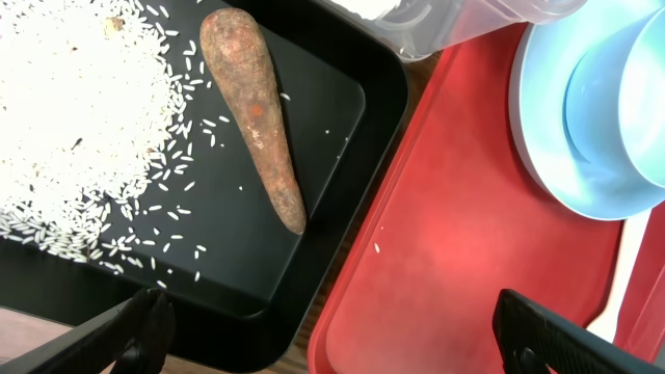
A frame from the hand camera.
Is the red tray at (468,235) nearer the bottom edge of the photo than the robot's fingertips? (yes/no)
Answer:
No.
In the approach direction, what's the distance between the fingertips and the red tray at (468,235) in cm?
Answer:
Around 13.3 cm to go.
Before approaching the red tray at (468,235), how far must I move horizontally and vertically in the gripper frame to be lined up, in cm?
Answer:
The gripper should go 9.9 cm to the right and 6.6 cm down.
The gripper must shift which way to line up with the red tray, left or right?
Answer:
Right.
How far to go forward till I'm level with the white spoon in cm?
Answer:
The white spoon: 12.8 cm.
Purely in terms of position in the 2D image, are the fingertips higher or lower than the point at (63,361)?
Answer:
In the 2D image, the fingertips appear higher than the point at (63,361).
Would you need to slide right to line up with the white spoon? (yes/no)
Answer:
Yes
